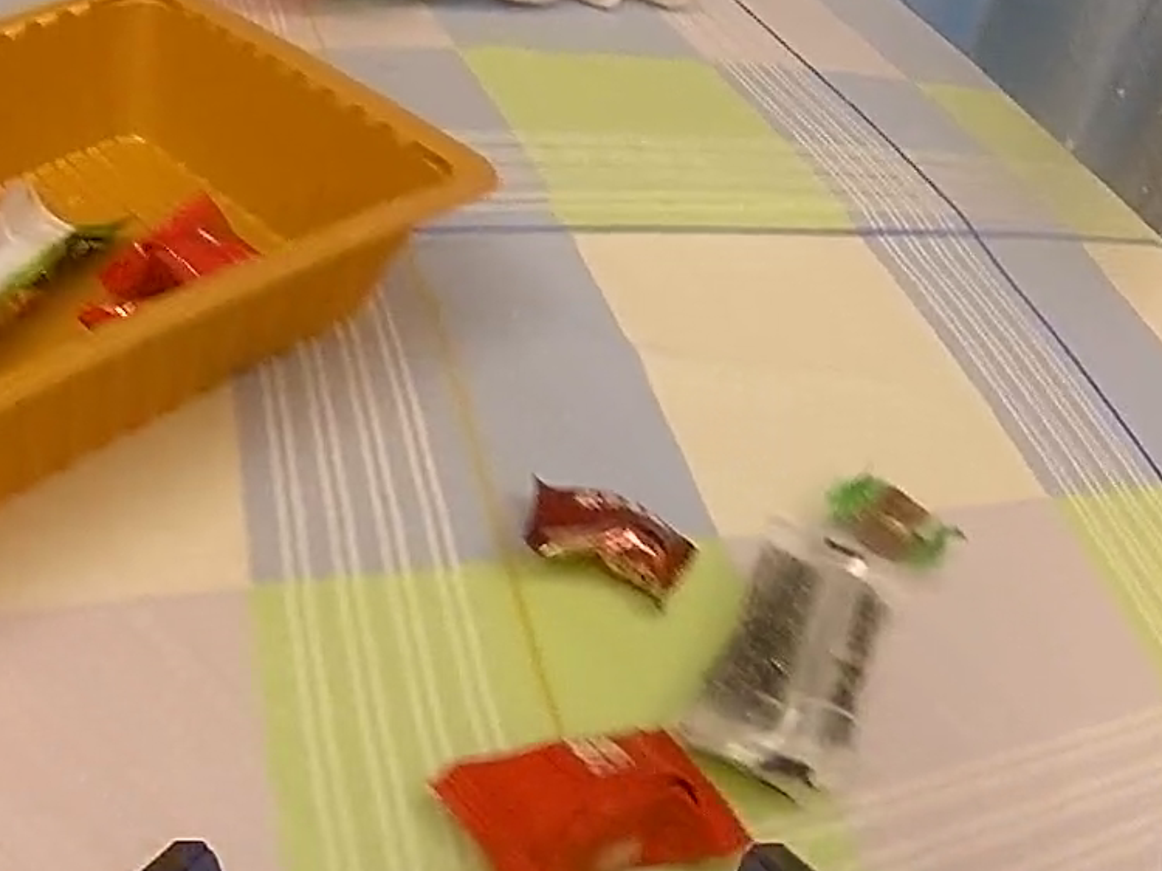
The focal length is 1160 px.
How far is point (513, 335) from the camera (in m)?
0.42
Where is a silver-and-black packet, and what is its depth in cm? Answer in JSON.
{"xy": [792, 657], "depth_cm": 30.9}
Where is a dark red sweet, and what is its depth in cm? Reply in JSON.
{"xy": [609, 537], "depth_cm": 33.9}
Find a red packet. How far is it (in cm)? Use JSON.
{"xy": [591, 815], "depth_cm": 26.8}
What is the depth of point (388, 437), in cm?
37.4
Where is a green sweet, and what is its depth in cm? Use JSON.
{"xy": [893, 518], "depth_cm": 36.4}
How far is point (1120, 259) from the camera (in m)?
0.55
